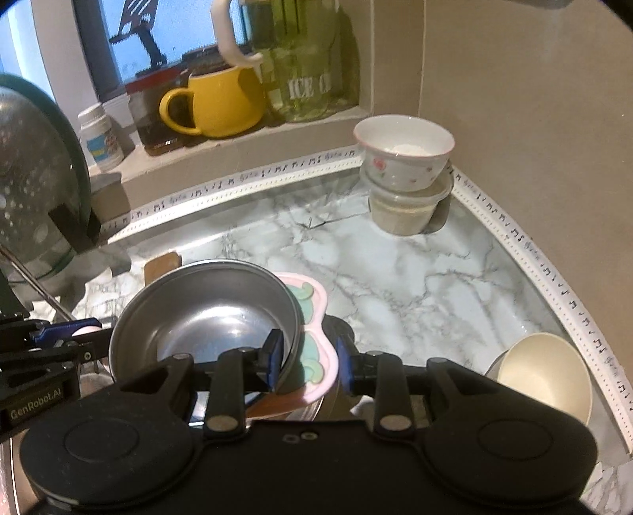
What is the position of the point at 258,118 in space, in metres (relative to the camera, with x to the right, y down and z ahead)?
(-0.063, -0.181, 0.319)

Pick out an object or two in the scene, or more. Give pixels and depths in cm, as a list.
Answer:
- cream bowl [546, 380]: 20.7 cm
- flowered white bowl [404, 159]: 26.0 cm
- marble counter [415, 285]: 31.3 cm
- pink plate [317, 313]: 16.0 cm
- plastic tub [408, 214]: 33.4 cm

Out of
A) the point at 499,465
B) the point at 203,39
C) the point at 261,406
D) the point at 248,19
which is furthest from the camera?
the point at 203,39

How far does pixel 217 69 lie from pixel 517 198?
1.169ft

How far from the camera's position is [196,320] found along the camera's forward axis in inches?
7.41

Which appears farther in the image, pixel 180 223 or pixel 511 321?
pixel 180 223

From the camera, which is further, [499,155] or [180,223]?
[180,223]

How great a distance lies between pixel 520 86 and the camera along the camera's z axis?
0.602ft

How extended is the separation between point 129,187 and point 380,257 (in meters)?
0.321

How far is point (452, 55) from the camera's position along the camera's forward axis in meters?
0.246

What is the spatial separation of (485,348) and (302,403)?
0.225m

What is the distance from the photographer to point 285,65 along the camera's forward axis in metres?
0.275

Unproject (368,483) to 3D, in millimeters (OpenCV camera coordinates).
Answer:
(10, 38, 41)

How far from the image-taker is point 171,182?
0.323 m

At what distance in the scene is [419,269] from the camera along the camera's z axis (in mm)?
328

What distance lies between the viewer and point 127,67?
0.912 feet

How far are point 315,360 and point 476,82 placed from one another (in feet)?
1.052

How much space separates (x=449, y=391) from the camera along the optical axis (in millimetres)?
66
